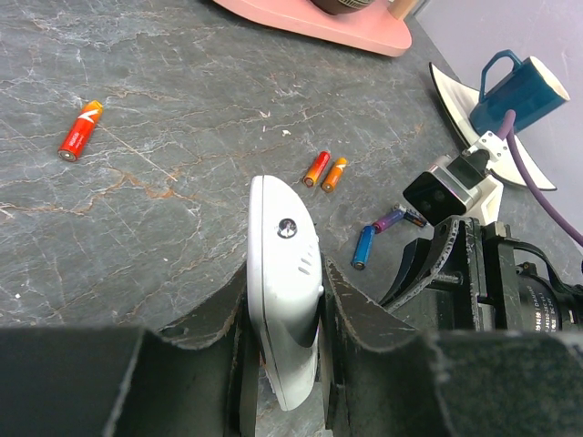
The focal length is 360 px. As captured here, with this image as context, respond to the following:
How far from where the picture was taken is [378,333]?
73mm

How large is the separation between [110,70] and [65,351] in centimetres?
27.1

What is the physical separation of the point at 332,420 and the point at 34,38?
0.284 m

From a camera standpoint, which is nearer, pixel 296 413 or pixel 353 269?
pixel 296 413

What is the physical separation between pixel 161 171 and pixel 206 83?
0.105 metres

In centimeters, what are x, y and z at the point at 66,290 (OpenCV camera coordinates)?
(-11.2, 3.5, 17.1)

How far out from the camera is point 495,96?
52.8cm

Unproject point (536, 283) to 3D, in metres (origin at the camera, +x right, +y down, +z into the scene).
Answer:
(0.146, 0.039, 0.216)

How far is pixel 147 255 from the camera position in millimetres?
201

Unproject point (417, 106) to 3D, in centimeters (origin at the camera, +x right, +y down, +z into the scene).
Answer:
(17.2, -16.0, 50.8)

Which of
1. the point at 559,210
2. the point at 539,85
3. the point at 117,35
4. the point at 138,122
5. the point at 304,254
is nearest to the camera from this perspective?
the point at 304,254

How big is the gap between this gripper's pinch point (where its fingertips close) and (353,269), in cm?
14.1

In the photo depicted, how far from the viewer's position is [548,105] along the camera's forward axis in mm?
484

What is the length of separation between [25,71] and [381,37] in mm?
421

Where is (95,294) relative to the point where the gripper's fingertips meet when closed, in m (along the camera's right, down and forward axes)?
(-0.099, 0.018, 0.028)

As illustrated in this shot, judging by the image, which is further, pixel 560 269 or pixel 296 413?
pixel 560 269

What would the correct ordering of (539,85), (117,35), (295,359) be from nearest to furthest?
1. (295,359)
2. (117,35)
3. (539,85)

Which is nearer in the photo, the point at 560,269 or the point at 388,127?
the point at 388,127

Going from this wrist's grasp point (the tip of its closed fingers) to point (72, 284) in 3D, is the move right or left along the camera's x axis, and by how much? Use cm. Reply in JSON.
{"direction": "left", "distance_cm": 10.8}

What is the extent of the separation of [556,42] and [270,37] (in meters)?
0.511

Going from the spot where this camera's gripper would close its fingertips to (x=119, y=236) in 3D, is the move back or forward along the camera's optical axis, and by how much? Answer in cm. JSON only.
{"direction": "forward", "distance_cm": 4.9}

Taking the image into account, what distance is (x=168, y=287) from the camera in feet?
0.650

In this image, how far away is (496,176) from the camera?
1.612ft

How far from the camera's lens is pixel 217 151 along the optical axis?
0.874ft

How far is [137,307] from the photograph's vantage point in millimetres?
184

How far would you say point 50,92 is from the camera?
0.715 feet

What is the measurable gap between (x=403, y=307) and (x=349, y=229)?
11.5 cm
